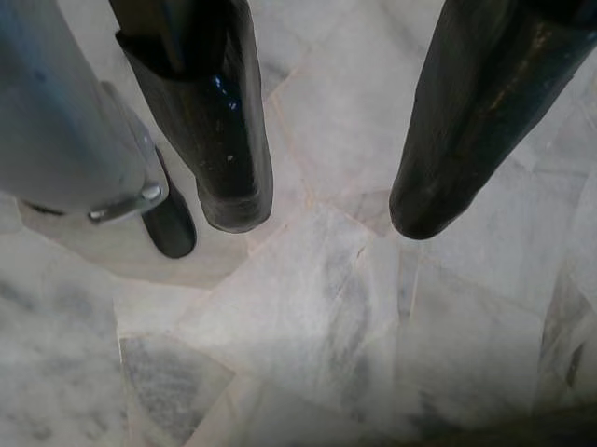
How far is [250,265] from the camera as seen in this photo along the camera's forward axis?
2.047 feet

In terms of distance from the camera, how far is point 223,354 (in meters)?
0.607

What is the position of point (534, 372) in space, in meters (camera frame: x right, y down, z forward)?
(0.509, 0.315, 0.792)

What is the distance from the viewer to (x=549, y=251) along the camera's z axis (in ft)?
2.628

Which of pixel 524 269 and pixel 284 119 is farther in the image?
pixel 524 269

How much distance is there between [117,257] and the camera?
573 millimetres

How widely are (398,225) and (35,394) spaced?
2.157 feet

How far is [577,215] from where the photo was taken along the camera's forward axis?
2.718 feet

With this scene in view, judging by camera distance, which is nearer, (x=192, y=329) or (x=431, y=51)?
(x=431, y=51)

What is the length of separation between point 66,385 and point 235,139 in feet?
2.131

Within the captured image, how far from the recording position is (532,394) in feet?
2.605

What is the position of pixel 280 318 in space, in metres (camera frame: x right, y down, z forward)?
(-0.036, 0.156, 0.633)

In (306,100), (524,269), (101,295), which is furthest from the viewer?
(524,269)

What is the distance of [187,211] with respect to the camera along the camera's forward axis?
1.948ft

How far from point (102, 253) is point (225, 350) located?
9.82 inches

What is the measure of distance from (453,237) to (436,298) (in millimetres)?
125

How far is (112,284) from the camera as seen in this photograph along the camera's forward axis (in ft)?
1.869

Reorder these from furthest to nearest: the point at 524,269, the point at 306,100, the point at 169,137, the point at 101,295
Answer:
the point at 524,269
the point at 306,100
the point at 101,295
the point at 169,137

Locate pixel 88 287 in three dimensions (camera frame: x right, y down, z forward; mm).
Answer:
(-328, 92, 561)

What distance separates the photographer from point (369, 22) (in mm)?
693

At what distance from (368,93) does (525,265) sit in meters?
0.496

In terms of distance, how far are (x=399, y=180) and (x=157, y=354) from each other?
1.927ft
